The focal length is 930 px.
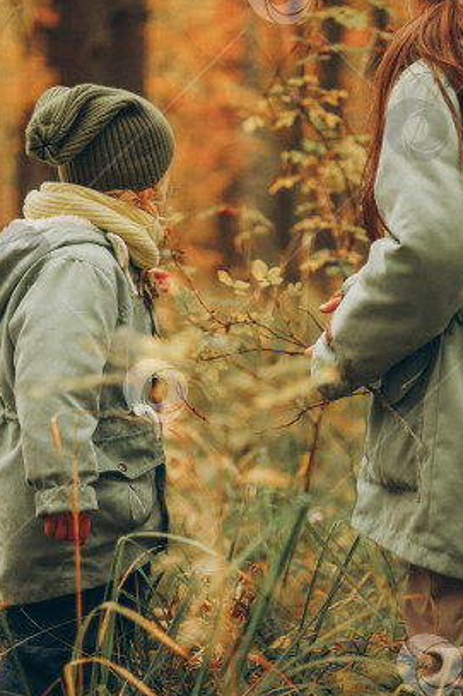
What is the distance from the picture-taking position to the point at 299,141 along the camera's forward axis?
141 inches

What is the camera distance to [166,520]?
2409mm

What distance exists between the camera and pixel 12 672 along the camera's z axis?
7.01 ft

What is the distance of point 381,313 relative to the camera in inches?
67.6

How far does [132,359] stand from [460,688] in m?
0.99

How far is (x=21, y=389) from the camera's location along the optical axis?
6.60 feet

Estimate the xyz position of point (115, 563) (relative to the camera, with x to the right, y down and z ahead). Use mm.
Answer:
(-257, 475, 2099)

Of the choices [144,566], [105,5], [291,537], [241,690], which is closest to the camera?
[291,537]

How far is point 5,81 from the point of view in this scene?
468 inches

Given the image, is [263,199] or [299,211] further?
[263,199]

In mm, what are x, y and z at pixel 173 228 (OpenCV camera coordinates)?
(-177, -367, 2817)

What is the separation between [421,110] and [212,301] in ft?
3.85

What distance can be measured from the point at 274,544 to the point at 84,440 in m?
1.07

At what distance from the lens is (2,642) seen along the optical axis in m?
2.38

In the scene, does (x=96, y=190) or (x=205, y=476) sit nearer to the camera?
(x=96, y=190)

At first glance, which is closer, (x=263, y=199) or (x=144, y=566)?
(x=144, y=566)

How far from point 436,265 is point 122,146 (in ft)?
3.04

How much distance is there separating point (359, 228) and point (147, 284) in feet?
3.17

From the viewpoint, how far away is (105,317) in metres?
2.09

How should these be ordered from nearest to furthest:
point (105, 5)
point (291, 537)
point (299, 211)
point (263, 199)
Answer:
point (291, 537) → point (299, 211) → point (105, 5) → point (263, 199)

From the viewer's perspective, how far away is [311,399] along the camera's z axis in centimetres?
265

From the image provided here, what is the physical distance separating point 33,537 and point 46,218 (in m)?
0.75

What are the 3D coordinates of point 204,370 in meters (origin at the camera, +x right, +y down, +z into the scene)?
(-0.07, 0.06, 2.45)
